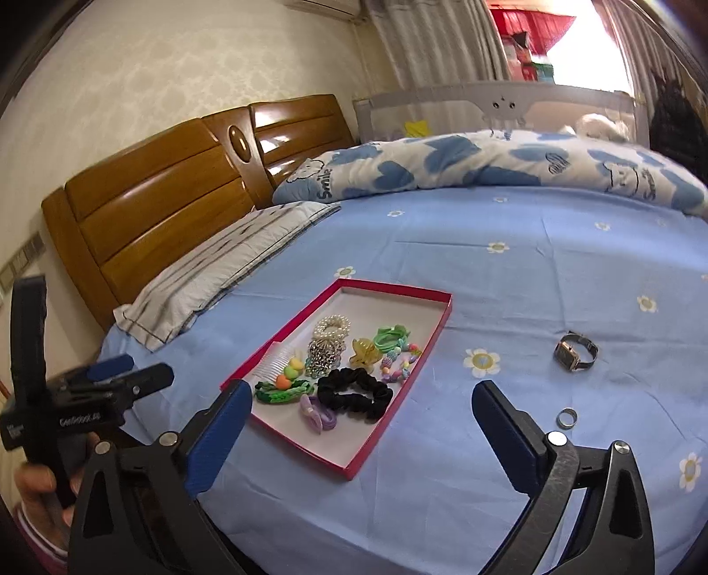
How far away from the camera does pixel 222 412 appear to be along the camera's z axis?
8.3 cm

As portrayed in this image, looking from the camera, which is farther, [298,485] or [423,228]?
[423,228]

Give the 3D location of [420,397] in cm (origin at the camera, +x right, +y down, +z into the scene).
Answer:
(6.7, 10.3, 28.4)

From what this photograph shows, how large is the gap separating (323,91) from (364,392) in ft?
6.350

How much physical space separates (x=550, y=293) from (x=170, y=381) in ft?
1.614

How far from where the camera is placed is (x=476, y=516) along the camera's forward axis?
0.519ft

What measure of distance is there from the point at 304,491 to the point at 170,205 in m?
1.025

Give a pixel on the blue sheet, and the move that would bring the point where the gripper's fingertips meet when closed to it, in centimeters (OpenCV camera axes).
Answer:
[509,288], offset (24.2, -6.2, 26.7)

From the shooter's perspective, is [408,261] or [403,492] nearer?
[403,492]

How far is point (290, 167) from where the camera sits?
49.33 inches

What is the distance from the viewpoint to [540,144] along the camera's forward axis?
70.4 centimetres

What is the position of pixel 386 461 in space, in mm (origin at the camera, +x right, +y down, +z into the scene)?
(25, 150, 228)

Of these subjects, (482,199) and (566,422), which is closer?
(566,422)

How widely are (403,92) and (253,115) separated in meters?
0.945

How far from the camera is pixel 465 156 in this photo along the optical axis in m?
0.795

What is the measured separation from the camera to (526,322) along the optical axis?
0.330 meters

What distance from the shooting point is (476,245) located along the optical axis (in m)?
0.525

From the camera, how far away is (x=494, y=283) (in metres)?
0.414
